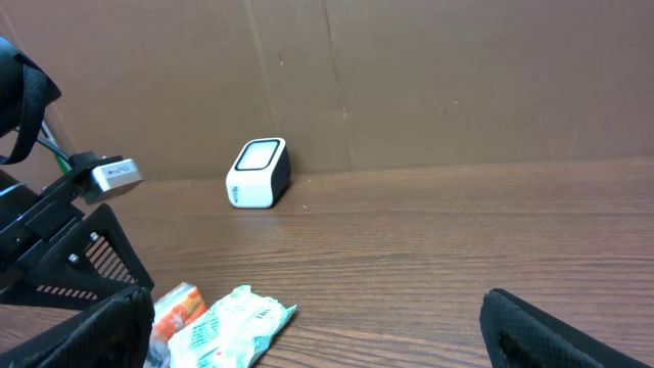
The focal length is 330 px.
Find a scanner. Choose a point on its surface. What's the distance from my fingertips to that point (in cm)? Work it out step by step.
Where the fingertips would meet: pixel (323, 304), depth: about 9.5 cm
Scanner: pixel (258, 173), depth: about 56.8 cm
Ahead = object depth - fingertip depth = 56.8 - 9.5 = 47.3 cm
Right of the fingertips: about -11.3 cm
Down from the fingertips: about -5.0 cm
Total distance = sqrt(ahead^2 + right^2 + down^2) = sqrt(47.3^2 + (-11.3)^2 + (-5.0)^2) = 48.9 cm
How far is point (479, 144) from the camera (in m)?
0.574
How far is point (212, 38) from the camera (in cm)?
63.5
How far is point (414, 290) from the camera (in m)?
0.345
